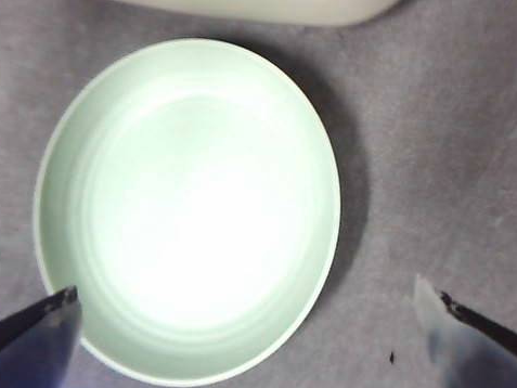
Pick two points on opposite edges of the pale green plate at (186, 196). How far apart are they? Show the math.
Actual size: about 19.8 cm
Edges: (97, 76), (279, 346)
Size in pixels = sqrt((279 - 97)^2 + (346 - 76)^2) = 326 px
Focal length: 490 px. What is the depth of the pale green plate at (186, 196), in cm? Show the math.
Depth = focal length * actual size / size in pixels = 490 * 19.8 / 326 = 29.8 cm
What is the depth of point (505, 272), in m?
0.242
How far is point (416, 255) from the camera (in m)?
0.257
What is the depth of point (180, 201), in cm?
30.5
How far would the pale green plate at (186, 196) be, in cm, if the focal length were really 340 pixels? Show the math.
Depth = focal length * actual size / size in pixels = 340 * 19.8 / 326 = 20.7 cm
